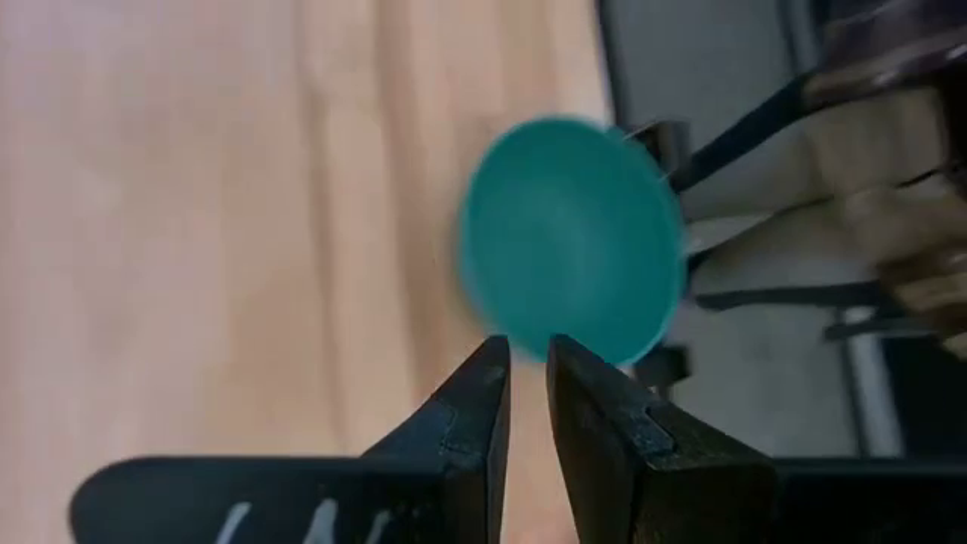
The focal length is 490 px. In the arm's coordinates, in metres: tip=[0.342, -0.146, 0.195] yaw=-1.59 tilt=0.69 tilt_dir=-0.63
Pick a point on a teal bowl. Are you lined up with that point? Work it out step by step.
Teal bowl: pixel (571, 233)
Going straight down, the gripper lands at: (363, 370)
Error right in the image ≈ 0.134 m
Error up in the image ≈ 0.094 m
Image right, in the arm's axes = (cos(yaw), sin(yaw)) = (cos(-1.59), sin(-1.59)) = (-0.019, -1.000)
Image up, in the arm's axes = (-sin(yaw), cos(yaw)) = (1.000, -0.019)
Move = error right × image right + error up × image up = 0.134 × (-0.019, -1.000) + 0.094 × (1.000, -0.019) = (0.091, -0.136) m
New position = tip + move = (0.342, -0.146) + (0.091, -0.136) = (0.433, -0.282) m
Distance to move = √(0.091² + (-0.136)²) = 0.164 m
Lined up (within 0.02 m)? 0.164 ≥ 0.02, so no
